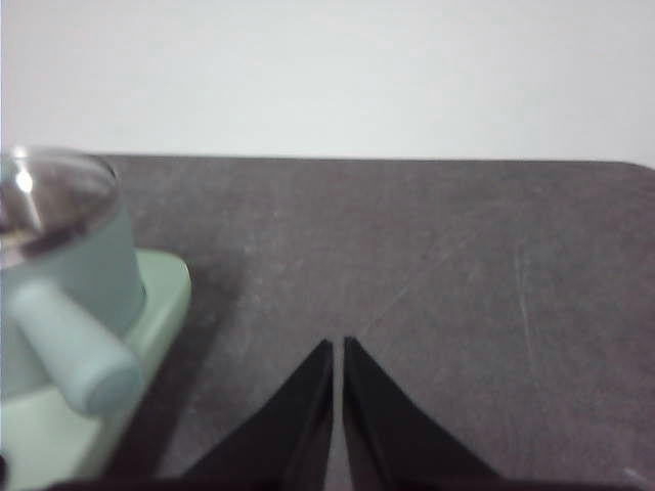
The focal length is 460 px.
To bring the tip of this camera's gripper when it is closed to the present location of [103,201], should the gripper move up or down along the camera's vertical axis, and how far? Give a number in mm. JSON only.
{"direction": "up", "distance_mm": 55}

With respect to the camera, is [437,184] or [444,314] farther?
[437,184]

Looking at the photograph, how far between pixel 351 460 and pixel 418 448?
4.1cm

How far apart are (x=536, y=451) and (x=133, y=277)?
0.279 m

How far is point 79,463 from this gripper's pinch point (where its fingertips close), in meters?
0.175

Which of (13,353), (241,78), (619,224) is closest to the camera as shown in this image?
(13,353)

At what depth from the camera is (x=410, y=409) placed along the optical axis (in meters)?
0.085

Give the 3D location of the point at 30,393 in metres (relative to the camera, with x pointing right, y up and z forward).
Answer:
(-0.168, -0.082, 0.254)

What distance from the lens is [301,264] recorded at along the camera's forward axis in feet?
1.524

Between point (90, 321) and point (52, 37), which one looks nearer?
point (90, 321)

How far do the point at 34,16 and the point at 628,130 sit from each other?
2.851 ft

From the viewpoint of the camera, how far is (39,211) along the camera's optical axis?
0.985 ft

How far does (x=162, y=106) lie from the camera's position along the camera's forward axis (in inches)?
27.62

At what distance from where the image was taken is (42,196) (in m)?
0.303

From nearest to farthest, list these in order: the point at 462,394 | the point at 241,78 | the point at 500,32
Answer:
the point at 462,394, the point at 500,32, the point at 241,78

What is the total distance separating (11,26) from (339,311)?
0.644 m

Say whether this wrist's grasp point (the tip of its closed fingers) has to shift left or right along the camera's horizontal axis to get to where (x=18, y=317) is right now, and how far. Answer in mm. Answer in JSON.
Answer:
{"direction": "left", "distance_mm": 158}

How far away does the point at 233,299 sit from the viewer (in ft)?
1.363

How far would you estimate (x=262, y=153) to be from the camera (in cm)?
73.0

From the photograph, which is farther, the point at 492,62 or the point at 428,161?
the point at 428,161

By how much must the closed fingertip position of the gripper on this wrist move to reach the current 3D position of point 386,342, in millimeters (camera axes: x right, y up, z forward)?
(39, -49, 247)

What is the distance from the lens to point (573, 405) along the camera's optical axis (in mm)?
319

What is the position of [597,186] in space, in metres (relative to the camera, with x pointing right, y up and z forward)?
(0.355, 0.078, 0.631)

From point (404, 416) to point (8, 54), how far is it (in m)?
0.827

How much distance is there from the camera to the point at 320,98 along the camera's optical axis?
0.684 meters

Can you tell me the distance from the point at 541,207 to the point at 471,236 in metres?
0.128

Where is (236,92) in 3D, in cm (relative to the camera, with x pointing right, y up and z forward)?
(-14.7, 22.5, 68.6)
